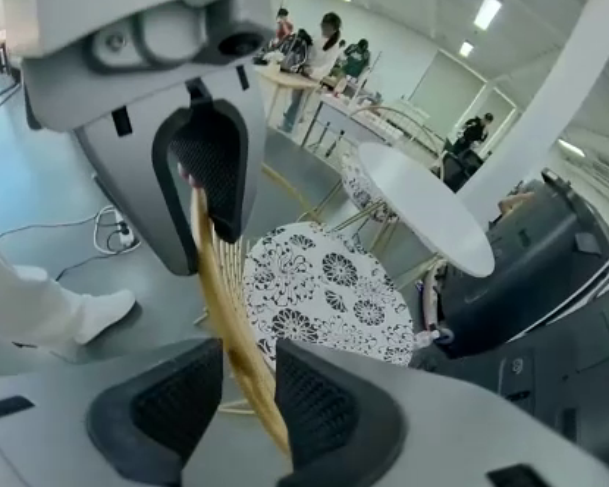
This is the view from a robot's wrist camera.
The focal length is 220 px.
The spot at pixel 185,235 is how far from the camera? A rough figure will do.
about 11 cm
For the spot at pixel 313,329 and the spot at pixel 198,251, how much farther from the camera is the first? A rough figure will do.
about 30 cm
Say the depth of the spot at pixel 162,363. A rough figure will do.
about 7 cm
